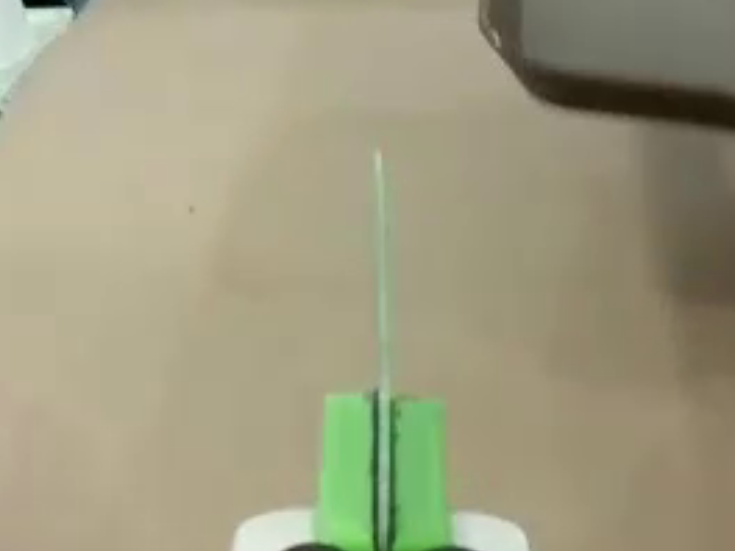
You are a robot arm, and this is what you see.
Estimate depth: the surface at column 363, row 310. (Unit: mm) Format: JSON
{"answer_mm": 557}
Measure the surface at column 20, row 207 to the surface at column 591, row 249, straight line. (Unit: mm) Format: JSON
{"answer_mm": 371}
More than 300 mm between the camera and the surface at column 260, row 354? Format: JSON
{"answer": true}
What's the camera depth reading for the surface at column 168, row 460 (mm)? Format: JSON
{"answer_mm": 472}
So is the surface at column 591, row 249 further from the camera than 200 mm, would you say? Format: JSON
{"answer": true}
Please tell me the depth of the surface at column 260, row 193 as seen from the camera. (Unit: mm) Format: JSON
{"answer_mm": 648}
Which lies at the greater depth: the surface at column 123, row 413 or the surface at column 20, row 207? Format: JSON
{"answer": "surface at column 20, row 207"}
